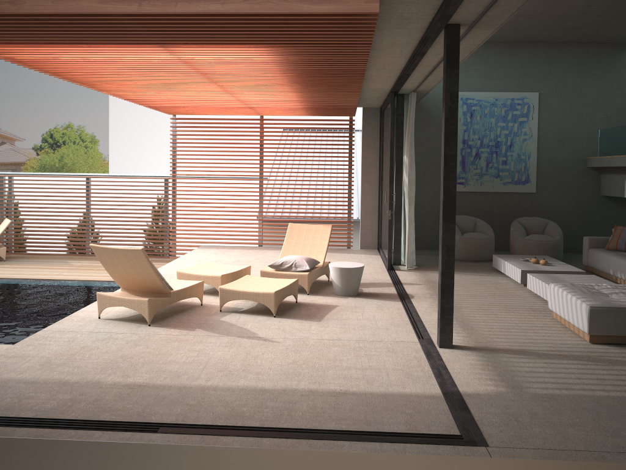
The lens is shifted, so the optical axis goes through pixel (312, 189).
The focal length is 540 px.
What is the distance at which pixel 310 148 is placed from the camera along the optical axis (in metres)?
11.4

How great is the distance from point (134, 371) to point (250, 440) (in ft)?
5.05

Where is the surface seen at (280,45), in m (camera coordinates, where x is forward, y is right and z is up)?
(4.97, -0.30, 1.32)

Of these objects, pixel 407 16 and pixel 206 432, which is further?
pixel 407 16

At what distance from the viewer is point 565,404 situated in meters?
3.78

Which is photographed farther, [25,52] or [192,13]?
[25,52]

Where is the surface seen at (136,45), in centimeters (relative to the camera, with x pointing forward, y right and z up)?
(513, -168, 137)

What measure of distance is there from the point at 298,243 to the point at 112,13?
186 inches

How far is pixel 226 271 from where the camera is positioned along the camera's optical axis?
7.21 m

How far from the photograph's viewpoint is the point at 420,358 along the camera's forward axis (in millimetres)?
4745

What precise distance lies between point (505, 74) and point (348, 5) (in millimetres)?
8161

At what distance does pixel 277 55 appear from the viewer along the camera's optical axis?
5395 millimetres

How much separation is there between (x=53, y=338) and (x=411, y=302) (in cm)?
400

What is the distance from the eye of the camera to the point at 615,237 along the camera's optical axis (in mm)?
8663

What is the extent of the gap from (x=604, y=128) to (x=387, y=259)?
5.51 meters

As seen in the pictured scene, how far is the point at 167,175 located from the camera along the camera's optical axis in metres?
20.4

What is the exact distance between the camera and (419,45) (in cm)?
559

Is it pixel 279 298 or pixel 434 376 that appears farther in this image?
pixel 279 298

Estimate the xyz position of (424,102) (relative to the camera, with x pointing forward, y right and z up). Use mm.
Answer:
(11216, 2316, 1806)

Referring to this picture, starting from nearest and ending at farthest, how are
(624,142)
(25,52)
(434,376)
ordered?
(434,376)
(25,52)
(624,142)

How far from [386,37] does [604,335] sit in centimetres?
355

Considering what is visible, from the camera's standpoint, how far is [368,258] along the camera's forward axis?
400 inches

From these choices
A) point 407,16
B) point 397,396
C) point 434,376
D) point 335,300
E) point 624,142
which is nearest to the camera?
point 397,396
